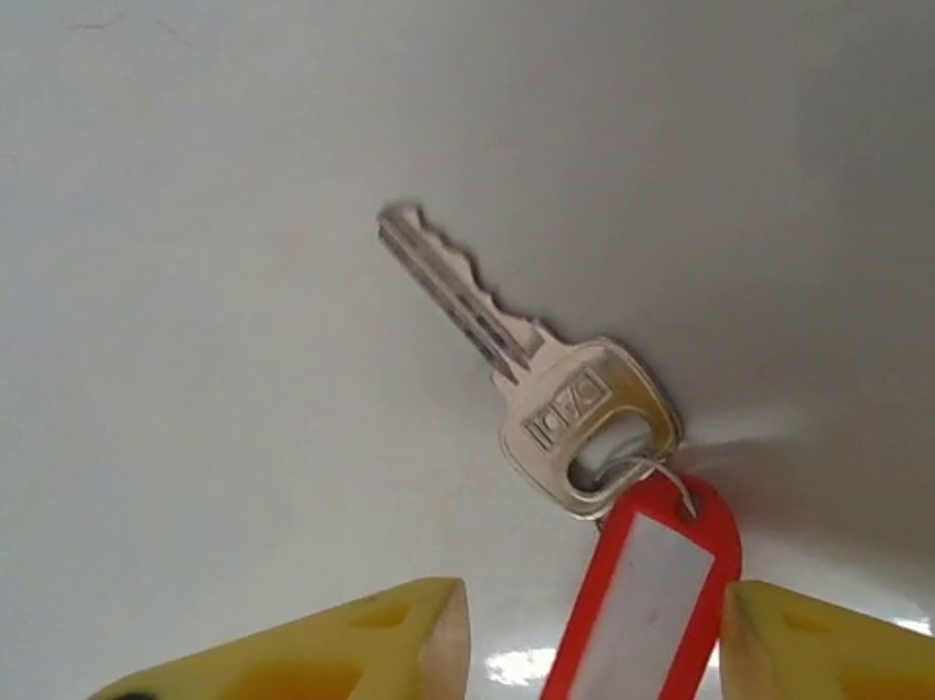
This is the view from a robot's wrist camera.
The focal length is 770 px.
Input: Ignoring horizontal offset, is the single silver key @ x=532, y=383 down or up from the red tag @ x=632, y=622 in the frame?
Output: up
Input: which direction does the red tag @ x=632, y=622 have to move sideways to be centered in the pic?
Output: left
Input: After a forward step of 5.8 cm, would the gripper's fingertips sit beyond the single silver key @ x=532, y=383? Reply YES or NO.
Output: YES
